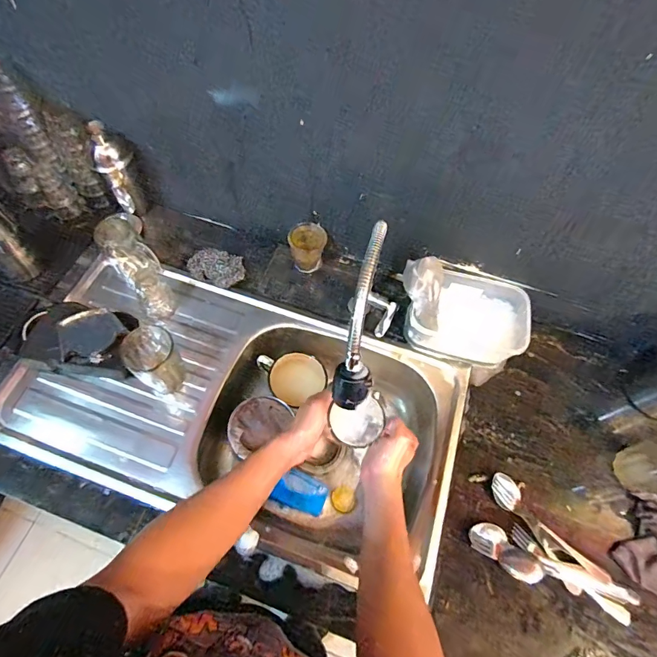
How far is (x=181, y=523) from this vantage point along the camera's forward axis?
1.354 ft

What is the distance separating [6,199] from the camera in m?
0.823

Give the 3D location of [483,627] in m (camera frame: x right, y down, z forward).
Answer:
(0.212, 0.410, 0.559)

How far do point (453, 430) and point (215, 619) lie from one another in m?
0.446

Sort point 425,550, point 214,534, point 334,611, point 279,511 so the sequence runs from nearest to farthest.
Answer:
point 214,534, point 334,611, point 425,550, point 279,511

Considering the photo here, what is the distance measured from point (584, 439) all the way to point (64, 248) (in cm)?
105.2

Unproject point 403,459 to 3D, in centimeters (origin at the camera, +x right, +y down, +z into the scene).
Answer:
(10.0, 17.6, 54.5)

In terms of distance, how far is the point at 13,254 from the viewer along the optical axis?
0.743m

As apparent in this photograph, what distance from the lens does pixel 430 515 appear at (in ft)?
2.041

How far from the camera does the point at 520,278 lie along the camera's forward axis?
0.746 m

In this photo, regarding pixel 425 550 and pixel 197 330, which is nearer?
pixel 425 550

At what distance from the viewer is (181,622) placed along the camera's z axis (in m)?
0.382

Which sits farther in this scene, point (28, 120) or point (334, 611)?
point (28, 120)

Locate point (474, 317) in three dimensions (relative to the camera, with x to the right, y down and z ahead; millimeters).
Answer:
(270, -21, 763)

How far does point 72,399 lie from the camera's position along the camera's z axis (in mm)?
687

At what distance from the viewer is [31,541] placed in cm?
128.9

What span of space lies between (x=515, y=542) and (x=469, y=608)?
115mm

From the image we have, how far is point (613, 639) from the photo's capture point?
56.8cm

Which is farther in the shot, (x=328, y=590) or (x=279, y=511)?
(x=279, y=511)

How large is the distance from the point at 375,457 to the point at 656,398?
0.549 metres

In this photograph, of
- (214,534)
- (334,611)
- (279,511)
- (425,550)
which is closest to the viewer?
(214,534)

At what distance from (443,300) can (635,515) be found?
44.4cm

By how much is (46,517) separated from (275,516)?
111.1 cm
